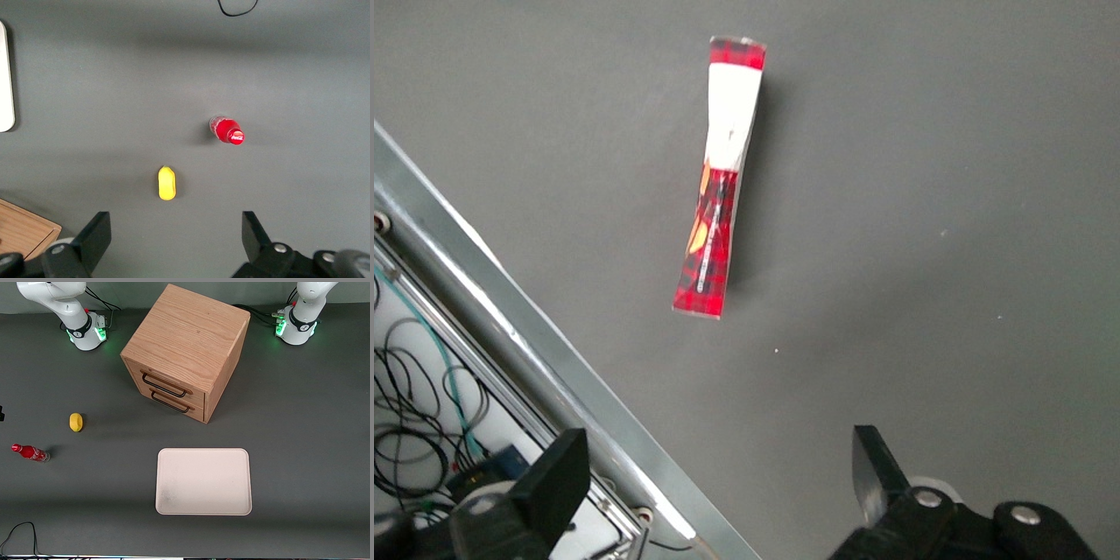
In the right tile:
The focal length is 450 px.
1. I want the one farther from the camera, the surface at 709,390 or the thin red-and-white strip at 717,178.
the surface at 709,390
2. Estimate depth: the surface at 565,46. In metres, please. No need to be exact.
0.42 m.
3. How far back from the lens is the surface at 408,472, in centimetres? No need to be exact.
133 cm.
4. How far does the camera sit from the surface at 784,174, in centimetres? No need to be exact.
About 45 cm from the camera.
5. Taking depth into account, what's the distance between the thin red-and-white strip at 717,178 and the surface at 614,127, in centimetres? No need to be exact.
About 16 cm apart.
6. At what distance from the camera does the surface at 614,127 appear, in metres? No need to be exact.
Estimated at 0.44 m.
